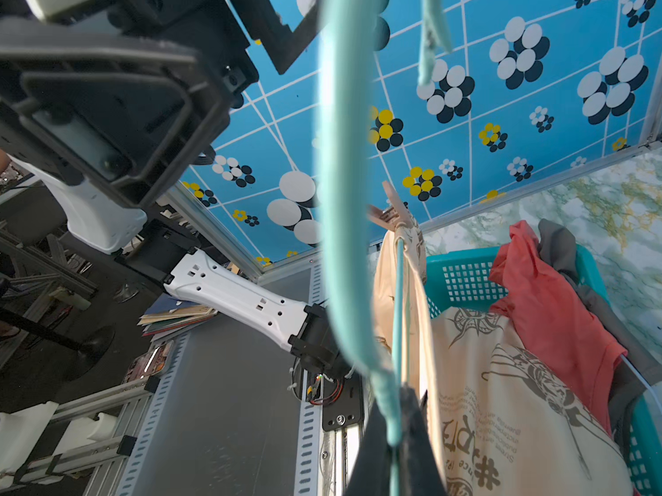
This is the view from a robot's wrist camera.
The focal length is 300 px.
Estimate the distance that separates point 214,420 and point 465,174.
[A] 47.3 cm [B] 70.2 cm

B

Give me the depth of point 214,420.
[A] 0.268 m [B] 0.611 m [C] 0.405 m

B

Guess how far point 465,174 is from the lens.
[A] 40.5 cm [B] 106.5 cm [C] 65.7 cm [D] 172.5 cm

C

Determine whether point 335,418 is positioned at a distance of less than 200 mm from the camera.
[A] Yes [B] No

B

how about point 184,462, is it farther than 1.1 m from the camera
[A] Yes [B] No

B

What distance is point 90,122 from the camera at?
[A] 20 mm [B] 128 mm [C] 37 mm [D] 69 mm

B

